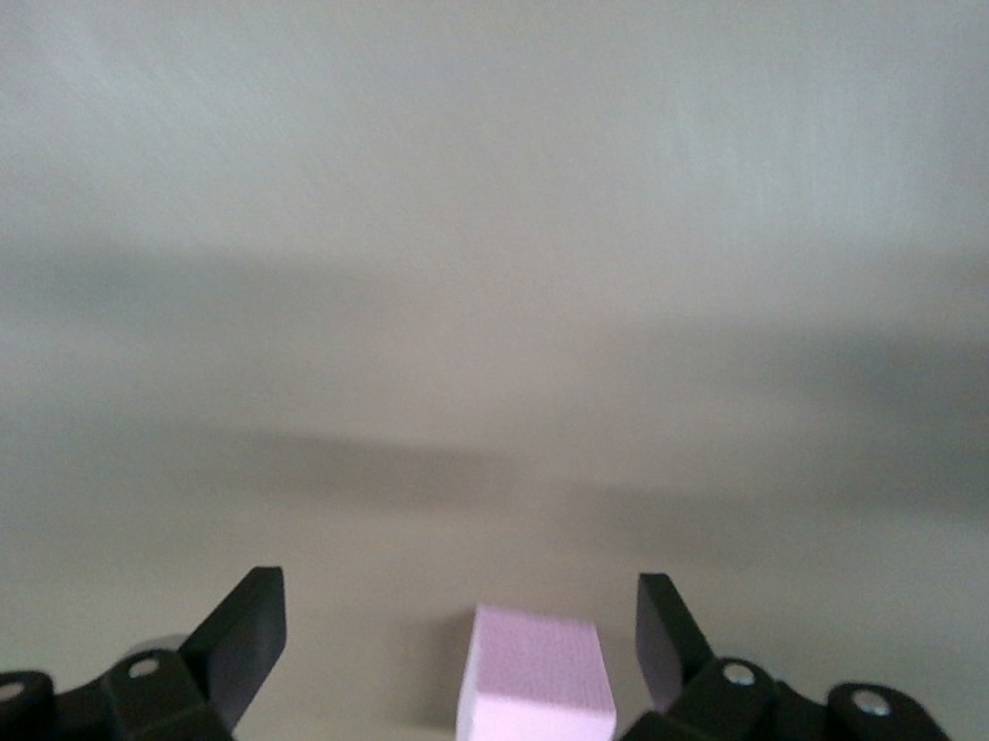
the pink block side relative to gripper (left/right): right
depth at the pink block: 25.2 centimetres
